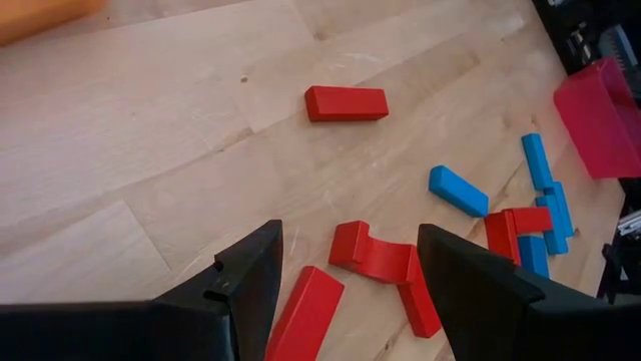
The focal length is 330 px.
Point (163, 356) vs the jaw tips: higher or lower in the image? lower
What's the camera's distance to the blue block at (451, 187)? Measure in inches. 12.5 in
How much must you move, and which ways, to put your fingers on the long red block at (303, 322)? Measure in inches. left by 0.9 in, then down by 3.9 in, then forward by 2.7 in
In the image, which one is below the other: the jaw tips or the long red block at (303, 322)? the long red block at (303, 322)
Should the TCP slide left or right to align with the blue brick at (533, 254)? right
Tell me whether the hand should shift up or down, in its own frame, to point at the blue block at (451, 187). down
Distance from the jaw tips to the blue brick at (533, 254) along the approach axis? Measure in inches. 7.9 in
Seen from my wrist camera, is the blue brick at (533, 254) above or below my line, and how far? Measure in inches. down by 5.2 in
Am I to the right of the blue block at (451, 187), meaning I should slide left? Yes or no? no
